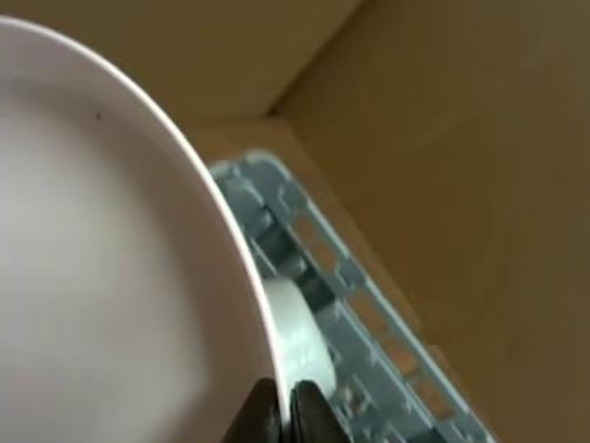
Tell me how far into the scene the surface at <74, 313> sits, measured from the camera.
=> approx. 0.131 m
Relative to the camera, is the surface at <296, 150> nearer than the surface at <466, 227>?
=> no
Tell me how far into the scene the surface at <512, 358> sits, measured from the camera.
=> approx. 0.577 m
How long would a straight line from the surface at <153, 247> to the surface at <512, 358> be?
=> approx. 0.569 m
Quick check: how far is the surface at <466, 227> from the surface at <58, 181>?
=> approx. 0.524 m
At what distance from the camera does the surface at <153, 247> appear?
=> approx. 0.127 m
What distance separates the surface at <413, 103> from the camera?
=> approx. 0.583 m
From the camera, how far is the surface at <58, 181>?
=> approx. 0.134 m
